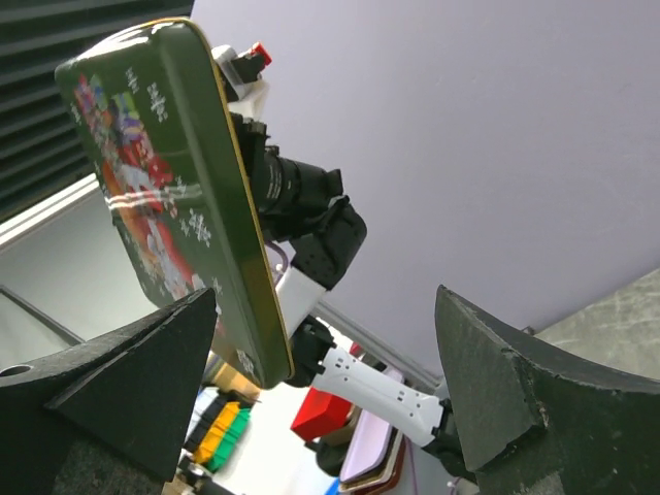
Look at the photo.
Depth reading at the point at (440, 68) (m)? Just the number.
0.601
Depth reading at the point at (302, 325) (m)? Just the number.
0.609
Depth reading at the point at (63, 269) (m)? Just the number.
3.230
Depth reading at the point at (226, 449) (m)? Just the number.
2.161
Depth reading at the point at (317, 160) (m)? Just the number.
0.774
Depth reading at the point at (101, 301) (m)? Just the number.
3.176
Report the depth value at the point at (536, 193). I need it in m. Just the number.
0.651
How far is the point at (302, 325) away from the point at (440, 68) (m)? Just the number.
0.435
